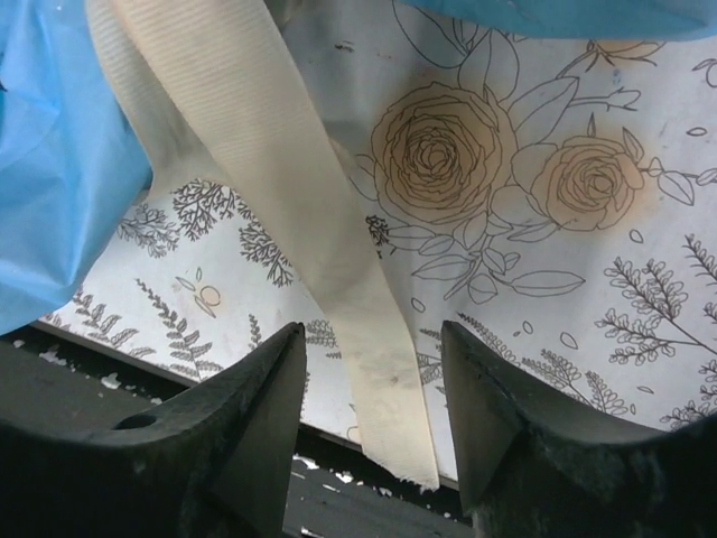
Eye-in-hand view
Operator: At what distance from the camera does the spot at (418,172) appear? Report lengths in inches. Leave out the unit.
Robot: 5.4
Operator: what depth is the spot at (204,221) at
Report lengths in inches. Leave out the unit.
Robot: 6.3
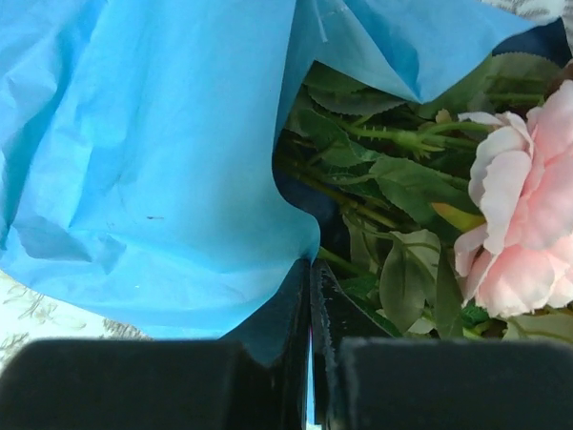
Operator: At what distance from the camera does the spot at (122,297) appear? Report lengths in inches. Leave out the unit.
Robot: 6.3
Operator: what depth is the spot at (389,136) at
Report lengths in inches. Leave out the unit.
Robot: 6.2
